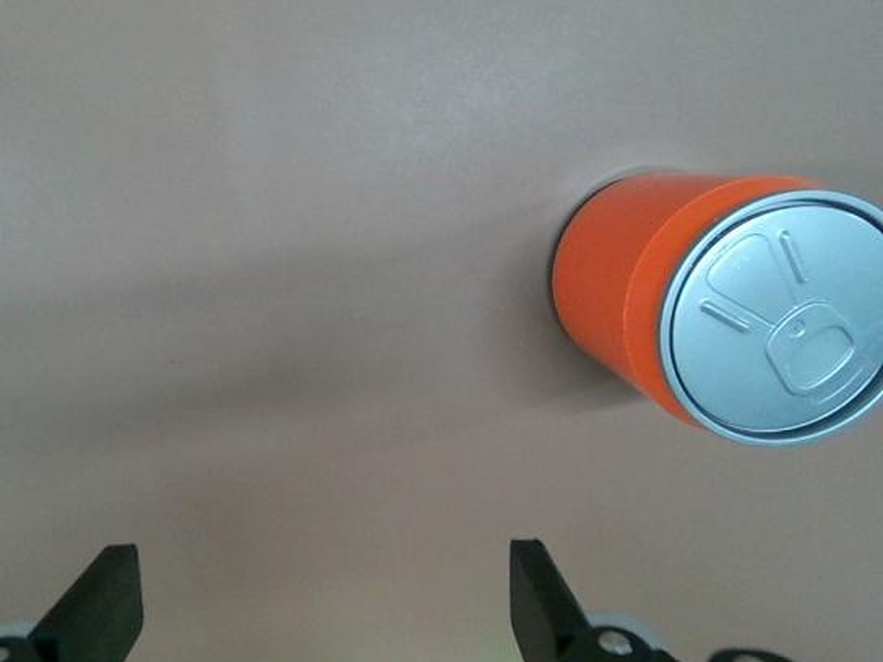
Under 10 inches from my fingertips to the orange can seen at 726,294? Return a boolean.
False
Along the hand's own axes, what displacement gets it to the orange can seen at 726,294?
Right by 9.3 inches, up by 2.0 inches, forward by 9.0 inches
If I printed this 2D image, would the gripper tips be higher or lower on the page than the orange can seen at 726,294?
Lower
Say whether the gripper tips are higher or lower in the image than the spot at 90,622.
Higher
